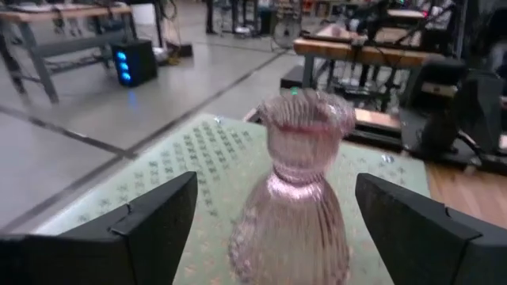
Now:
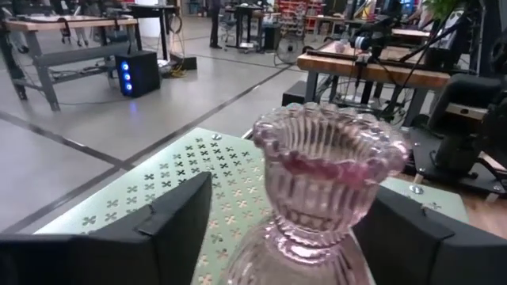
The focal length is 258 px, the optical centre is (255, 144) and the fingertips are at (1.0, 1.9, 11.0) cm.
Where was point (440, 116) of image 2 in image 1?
[416, 95]
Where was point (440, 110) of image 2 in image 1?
[416, 89]
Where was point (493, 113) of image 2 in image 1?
[460, 89]
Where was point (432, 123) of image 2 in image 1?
[410, 102]
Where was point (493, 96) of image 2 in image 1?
[460, 75]
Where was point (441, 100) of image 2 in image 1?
[417, 80]
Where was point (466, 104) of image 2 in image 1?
[438, 83]
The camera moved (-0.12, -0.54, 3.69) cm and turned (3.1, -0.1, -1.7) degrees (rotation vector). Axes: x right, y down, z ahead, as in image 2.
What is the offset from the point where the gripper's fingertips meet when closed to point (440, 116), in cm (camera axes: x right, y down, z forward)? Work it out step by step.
Match in image 1: (416, 95)
Lens distortion: small
With the camera's turn undone = (416, 95) rotated by (-3.1, 0.1, 1.7) degrees = (416, 114)
Disparity in x = 416 - 440 = -24 px
Pixels from centre = 416 - 255 = 161 px
Depth = (focal length * move right - pixels from centre * move ahead) / disparity = (258 * (-0.12) - 161 * 3.69) / (-24) = (-30.96 - 594.09) / (-24) = -625.05 / (-24) = 26.0 cm
Right of the camera ~ 19.0 cm
Down from the camera ~ -2.9 cm
Offset = (right, down, depth) - fingertips = (19.0, -2.9, 26.0) - (1.0, 1.9, 11.0) = (18.0, -4.8, 15.0) cm
Between the fingers? no
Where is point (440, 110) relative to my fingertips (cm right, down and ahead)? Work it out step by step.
Match in image 1: (416, 89)
Lens distortion: small
With the camera's turn undone = (416, 89) rotated by (-3.1, 0.1, 1.7) degrees = (416, 108)
Disparity in x = 416 - 440 = -24 px
Pixels from centre = 416 - 255 = 161 px
Depth = (focal length * move right - pixels from centre * move ahead) / disparity = (258 * (-0.12) - 161 * 3.69) / (-24) = (-30.96 - 594.09) / (-24) = -625.05 / (-24) = 26.0 cm
Right of the camera ~ 19.0 cm
Down from the camera ~ -3.5 cm
Offset = (right, down, depth) - fingertips = (19.0, -3.5, 26.0) - (1.0, 1.9, 11.0) = (18.0, -5.4, 15.0) cm
Between the fingers? no
